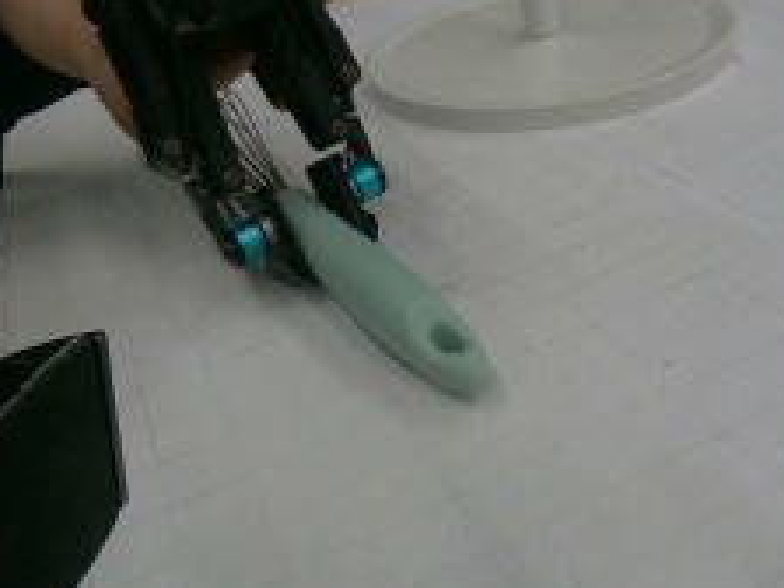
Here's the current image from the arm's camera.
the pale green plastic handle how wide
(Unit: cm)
2.4 cm
